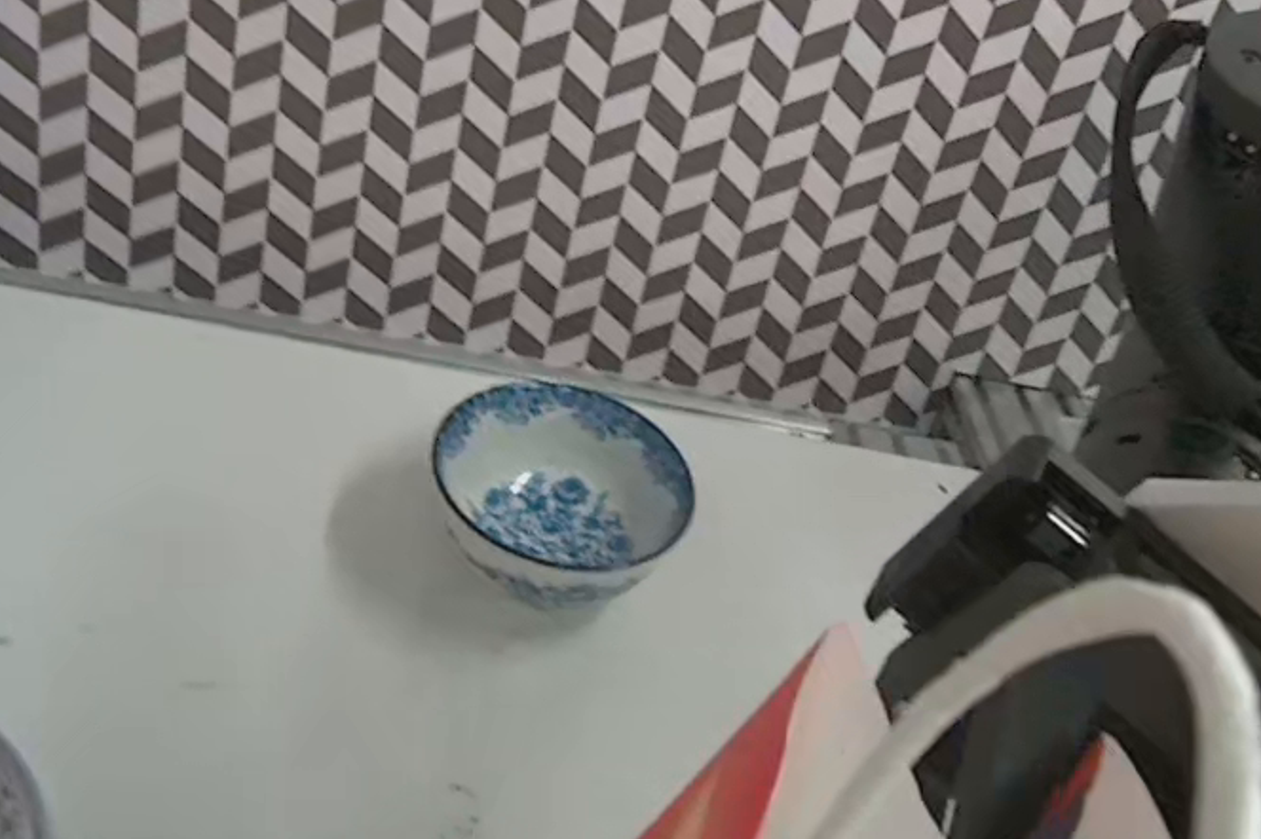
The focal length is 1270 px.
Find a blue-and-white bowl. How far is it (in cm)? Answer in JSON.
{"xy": [559, 467], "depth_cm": 60.8}
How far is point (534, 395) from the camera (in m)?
0.605
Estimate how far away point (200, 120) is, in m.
0.710
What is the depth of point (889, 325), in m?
0.801
